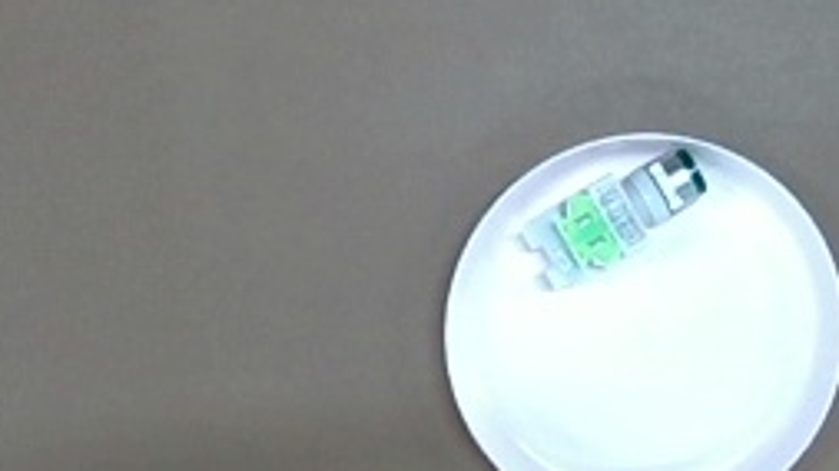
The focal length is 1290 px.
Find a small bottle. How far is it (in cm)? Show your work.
Position in the image: (595, 227)
Edge pixels: (542, 261), (699, 169)
Apparent size = sqrt((699 - 542)**2 + (261 - 169)**2) = 182 px
Real size ~ 8.2 cm
Depth = focal length * real size / apparent size = 1290 * 8.2 / 182 = 58.1 cm
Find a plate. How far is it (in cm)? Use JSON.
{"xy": [645, 393], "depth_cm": 61.1}
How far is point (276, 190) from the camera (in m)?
0.610
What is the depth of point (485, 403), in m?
0.609
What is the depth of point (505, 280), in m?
0.608
